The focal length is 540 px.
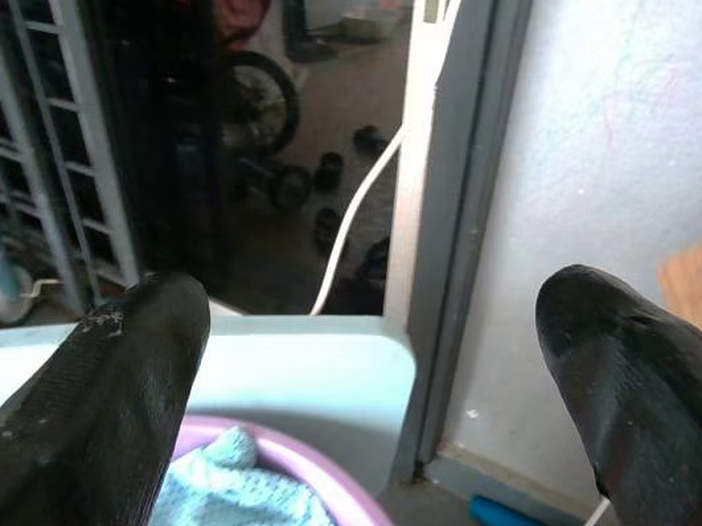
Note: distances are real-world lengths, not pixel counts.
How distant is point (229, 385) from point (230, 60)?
28.00 inches

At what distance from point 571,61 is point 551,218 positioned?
0.194m

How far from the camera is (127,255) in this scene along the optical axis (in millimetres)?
1116

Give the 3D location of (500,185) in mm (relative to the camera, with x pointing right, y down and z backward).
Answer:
(197, -102, -714)

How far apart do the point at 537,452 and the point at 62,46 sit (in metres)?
1.069

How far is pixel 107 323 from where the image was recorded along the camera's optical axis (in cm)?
7.4

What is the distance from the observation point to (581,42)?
59.9 centimetres

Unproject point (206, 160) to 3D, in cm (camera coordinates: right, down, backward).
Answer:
(-28.7, -20.3, -106.1)

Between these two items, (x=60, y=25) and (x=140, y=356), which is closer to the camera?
(x=140, y=356)

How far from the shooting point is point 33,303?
1.303m

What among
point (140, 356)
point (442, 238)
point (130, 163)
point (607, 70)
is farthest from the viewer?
point (130, 163)

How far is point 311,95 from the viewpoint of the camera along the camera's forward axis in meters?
0.905

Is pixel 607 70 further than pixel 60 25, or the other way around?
pixel 60 25

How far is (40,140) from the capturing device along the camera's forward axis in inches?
42.07

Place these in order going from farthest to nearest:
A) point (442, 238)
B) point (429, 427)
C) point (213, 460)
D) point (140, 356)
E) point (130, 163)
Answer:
point (130, 163), point (429, 427), point (442, 238), point (213, 460), point (140, 356)

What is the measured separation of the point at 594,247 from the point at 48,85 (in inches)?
39.35

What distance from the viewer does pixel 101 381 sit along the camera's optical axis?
6.4 centimetres

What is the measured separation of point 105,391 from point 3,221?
1422 mm

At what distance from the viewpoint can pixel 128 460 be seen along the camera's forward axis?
0.222 ft

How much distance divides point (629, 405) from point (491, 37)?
596 millimetres

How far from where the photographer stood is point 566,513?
2.839 ft

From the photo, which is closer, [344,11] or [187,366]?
[187,366]

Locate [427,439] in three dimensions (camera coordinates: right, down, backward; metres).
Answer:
(0.130, 0.302, -0.911)
